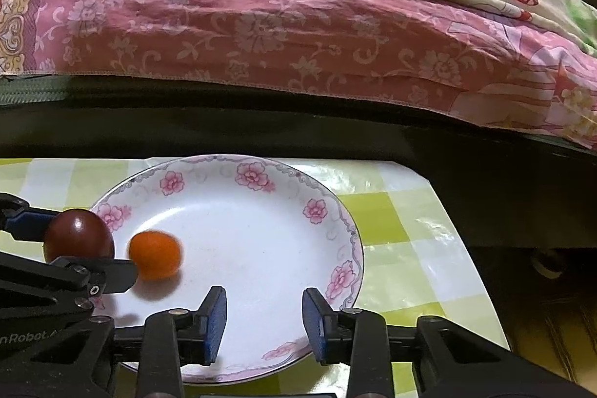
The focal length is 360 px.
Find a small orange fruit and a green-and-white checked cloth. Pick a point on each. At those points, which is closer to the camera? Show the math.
Small orange fruit: at (155, 255), depth: about 20.5 cm
Green-and-white checked cloth: at (403, 235), depth: about 26.4 cm
Compare the depths: 20.5 < 26.4
Answer: small orange fruit
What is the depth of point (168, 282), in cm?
22.1
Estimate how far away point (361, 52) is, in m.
0.28
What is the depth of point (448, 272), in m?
0.24
